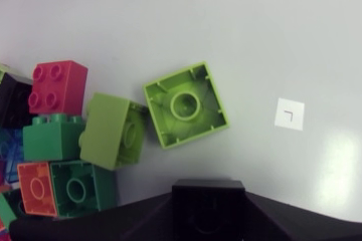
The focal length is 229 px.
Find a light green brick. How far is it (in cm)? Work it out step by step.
Location: (185, 104)
Endpoints: (152, 118), (216, 93)
Apparent size = sqrt((216 - 152)^2 + (118 - 93)^2) = 69 px
Physical size: about 3.1 cm
Distance from the camera = focal length * physical size / apparent size = 229 * 3.1 / 69 = 10.3 cm
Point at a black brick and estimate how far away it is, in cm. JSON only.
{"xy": [208, 214], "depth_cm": 9.8}
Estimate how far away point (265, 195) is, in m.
0.12
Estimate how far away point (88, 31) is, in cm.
12.5
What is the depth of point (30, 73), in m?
0.13
